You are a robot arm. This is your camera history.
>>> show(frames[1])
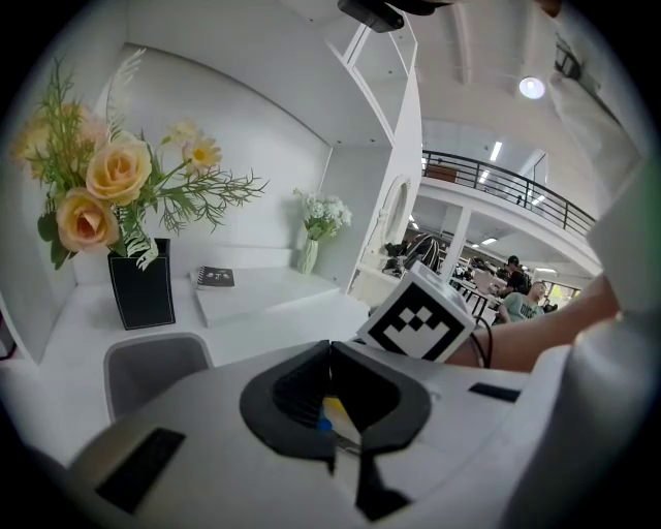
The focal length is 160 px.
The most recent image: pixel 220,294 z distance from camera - 281 mm
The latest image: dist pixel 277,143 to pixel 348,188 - 266 mm
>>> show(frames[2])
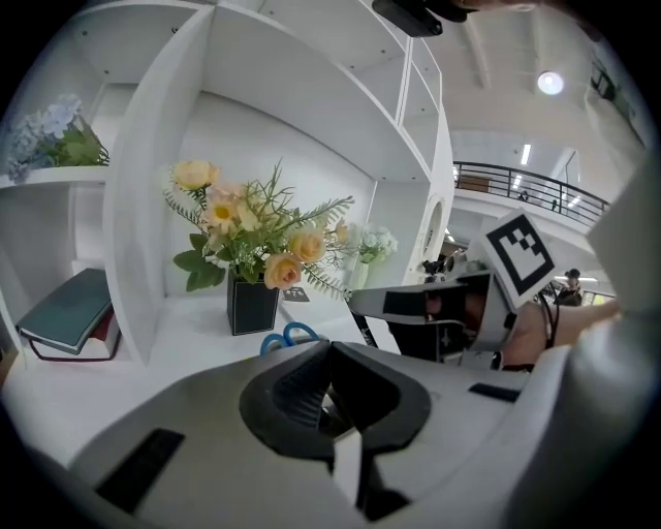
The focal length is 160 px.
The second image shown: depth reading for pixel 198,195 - 124 mm
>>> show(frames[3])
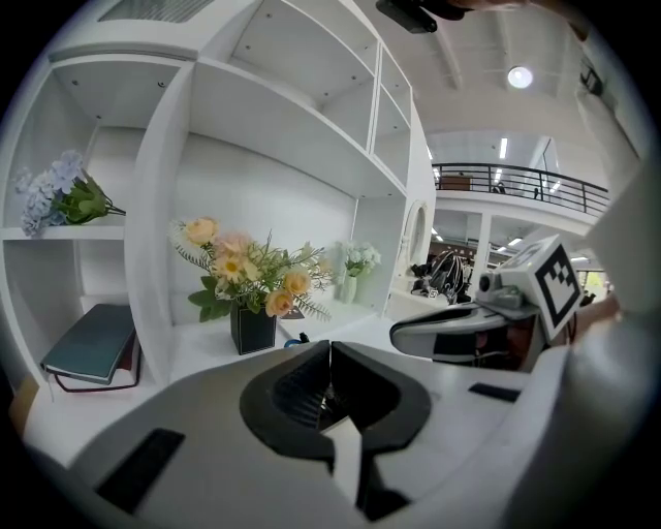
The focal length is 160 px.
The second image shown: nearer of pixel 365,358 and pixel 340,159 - pixel 365,358
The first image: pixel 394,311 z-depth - 106 mm
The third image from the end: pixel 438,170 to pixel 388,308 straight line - 4987 mm
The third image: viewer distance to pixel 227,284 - 207 mm
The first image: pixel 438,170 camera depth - 3309 mm
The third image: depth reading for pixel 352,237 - 739 mm
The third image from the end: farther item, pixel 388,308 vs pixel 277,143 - pixel 277,143
